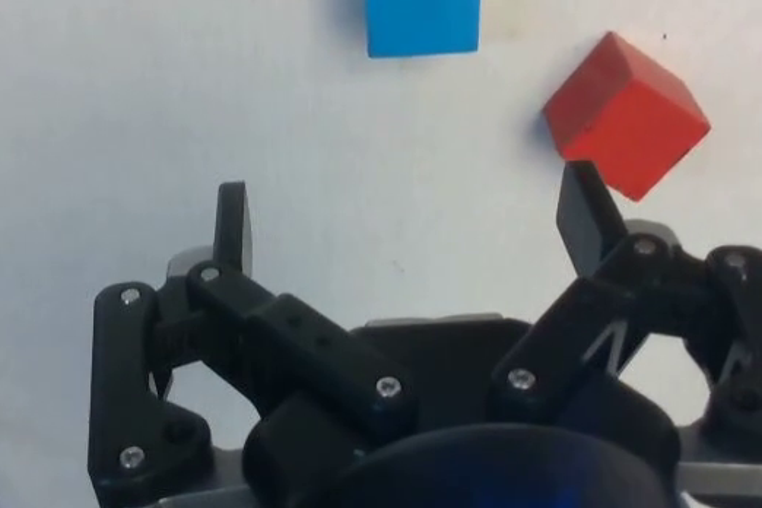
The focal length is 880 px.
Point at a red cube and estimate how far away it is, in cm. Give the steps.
Position in the image: (621, 114)
Endpoints: (571, 74), (675, 164)
Size in the image = √((675 − 571)² + (164 − 74)²) = 138 px
Physical size ≈ 6.7 cm
Distance = focal length × physical size ÷ size in the image = 880 × 6.7 ÷ 138 = 42.7 cm
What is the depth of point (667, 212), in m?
0.50
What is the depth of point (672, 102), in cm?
40.1
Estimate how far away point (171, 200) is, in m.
0.51
